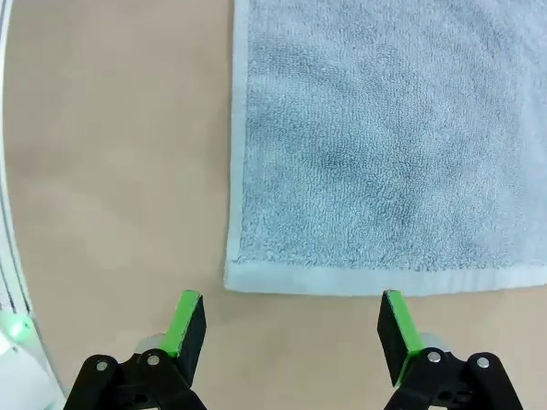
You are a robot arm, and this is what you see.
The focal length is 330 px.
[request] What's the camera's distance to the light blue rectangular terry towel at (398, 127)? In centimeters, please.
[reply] 17.0 cm
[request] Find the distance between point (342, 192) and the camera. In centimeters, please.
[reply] 17.9 cm
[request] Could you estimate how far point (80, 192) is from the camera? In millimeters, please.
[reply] 169 mm
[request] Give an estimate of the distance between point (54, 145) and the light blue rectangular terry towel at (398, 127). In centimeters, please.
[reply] 19.3 cm
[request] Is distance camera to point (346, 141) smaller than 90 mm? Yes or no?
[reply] no
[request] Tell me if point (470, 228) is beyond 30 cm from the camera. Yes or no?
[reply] no
